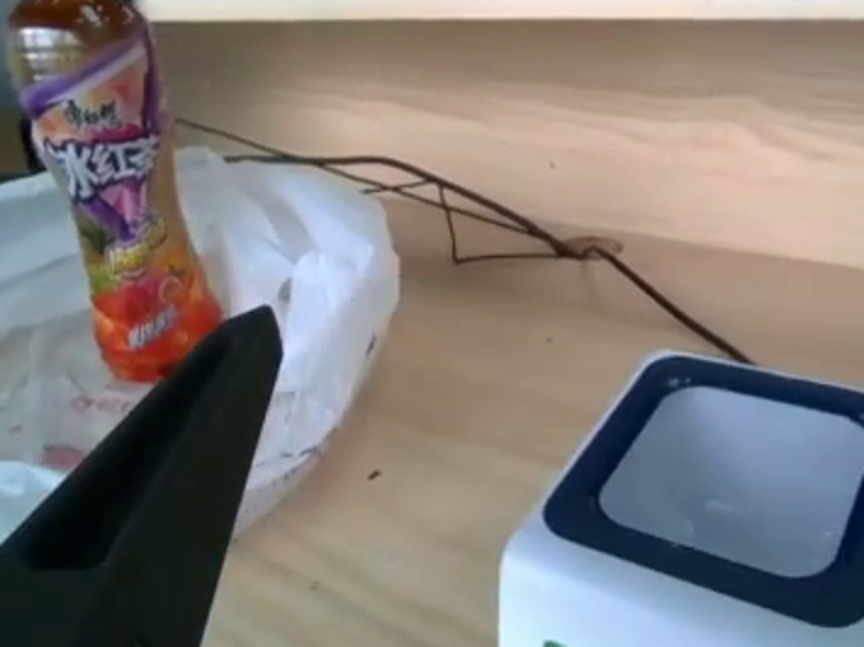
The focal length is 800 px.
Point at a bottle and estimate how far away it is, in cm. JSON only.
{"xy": [81, 44], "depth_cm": 35.6}
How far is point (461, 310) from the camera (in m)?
0.50
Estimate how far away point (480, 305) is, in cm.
50.2
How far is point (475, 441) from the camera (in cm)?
36.5
